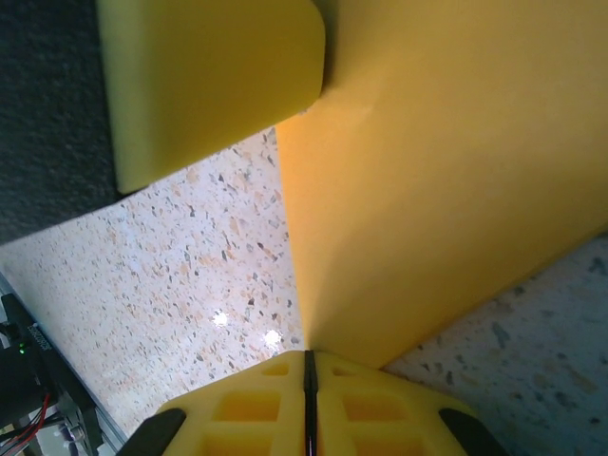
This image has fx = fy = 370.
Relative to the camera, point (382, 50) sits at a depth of 59 mm.
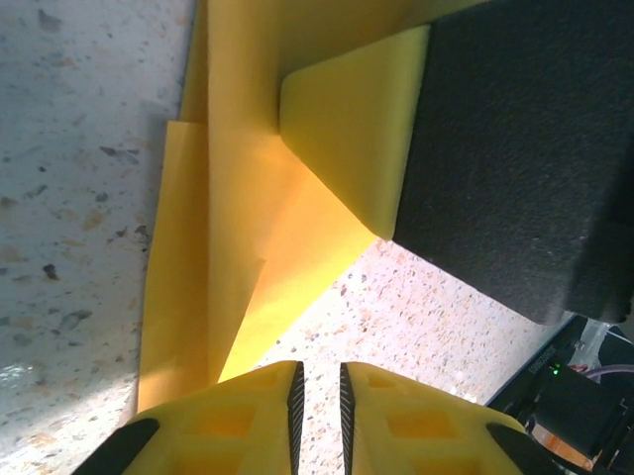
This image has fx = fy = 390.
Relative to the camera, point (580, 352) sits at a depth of 475 mm.
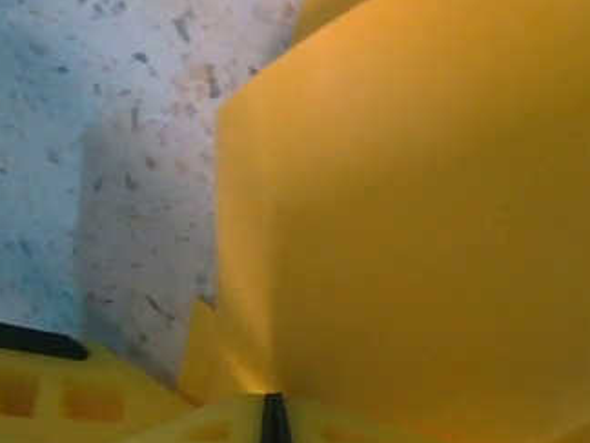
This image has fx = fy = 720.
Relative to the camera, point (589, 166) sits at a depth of 63 mm.
